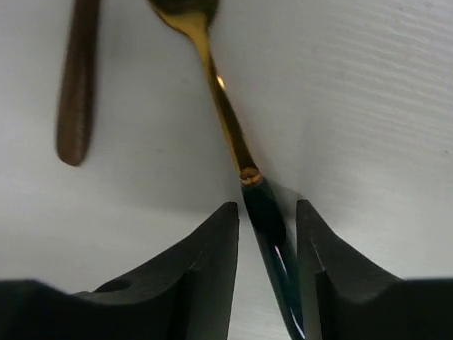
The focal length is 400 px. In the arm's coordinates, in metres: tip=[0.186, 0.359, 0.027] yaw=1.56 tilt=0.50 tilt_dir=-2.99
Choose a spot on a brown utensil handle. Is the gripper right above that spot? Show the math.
Brown utensil handle: pixel (77, 85)
Going straight down, the gripper lands at: (267, 209)
Gap right in the picture ≈ -0.063 m
Gap up in the picture ≈ 0.046 m
Picture right, in the arm's axes = (cos(yaw), sin(yaw)) = (cos(1.56), sin(1.56)) = (0.011, 1.000)
Picture up, in the arm's axes = (-sin(yaw), cos(yaw)) = (-1.000, 0.011)
Move = gap right × picture right + gap up × picture up = -0.063 × (0.011, 1.000) + 0.046 × (-1.000, 0.011) = (-0.047, -0.062) m
New position = tip + move = (0.186, 0.359) + (-0.047, -0.062) = (0.139, 0.297) m
Length of the move = √((-0.047)² + (-0.062)²) = 0.078 m
Lined up (within 0.02 m)? 0.078 ≥ 0.02, so no
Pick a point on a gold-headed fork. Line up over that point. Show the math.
Gold-headed fork: pixel (187, 3)
Going straight down, the gripper lands at: (267, 209)
Gap right in the picture ≈ -0.023 m
Gap up in the picture ≈ 0.072 m
Picture right, in the arm's axes = (cos(yaw), sin(yaw)) = (cos(1.56), sin(1.56)) = (0.011, 1.000)
Picture up, in the arm's axes = (-sin(yaw), cos(yaw)) = (-1.000, 0.011)
Move = gap right × picture right + gap up × picture up = -0.023 × (0.011, 1.000) + 0.072 × (-1.000, 0.011) = (-0.072, -0.022) m
New position = tip + move = (0.186, 0.359) + (-0.072, -0.022) = (0.114, 0.337) m
Length of the move = √((-0.072)² + (-0.022)²) = 0.075 m
Already lined up (within 0.02 m)? 0.075 ≥ 0.02, so no
